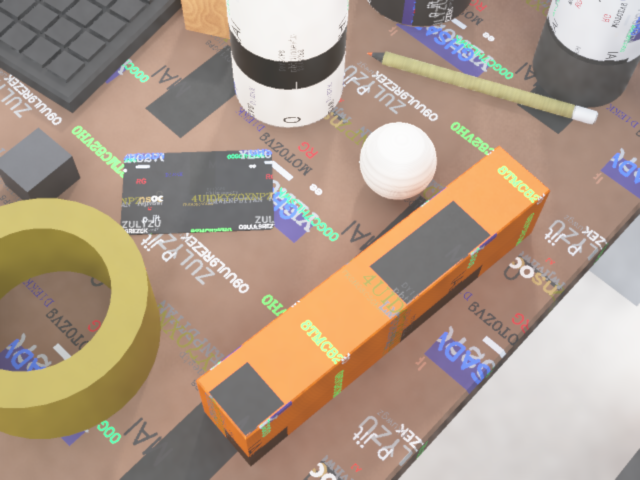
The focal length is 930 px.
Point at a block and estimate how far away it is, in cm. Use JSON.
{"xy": [38, 168], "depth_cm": 51.1}
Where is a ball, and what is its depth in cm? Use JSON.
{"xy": [398, 161], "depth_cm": 49.9}
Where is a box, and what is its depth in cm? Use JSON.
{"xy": [370, 305], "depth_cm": 44.9}
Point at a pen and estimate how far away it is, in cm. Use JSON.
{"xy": [486, 87], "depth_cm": 56.4}
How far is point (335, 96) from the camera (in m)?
0.549
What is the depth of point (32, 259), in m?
0.490
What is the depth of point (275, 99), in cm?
52.8
